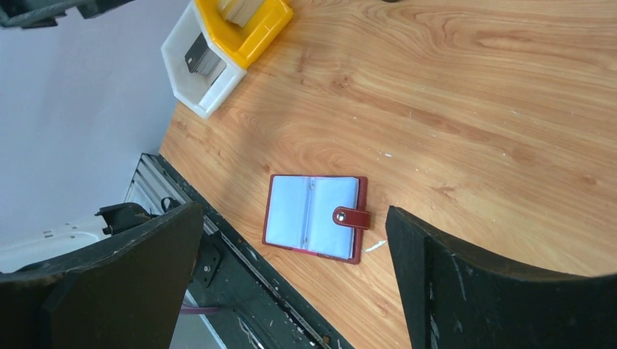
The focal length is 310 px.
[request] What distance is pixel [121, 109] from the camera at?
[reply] 27.0 inches
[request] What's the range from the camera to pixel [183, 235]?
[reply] 5.0 inches
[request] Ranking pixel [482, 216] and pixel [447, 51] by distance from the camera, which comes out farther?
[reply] pixel [447, 51]
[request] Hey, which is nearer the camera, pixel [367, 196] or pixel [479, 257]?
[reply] pixel [479, 257]
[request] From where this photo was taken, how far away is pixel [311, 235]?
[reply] 15.8 inches
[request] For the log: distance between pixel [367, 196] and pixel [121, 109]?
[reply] 23.6 inches
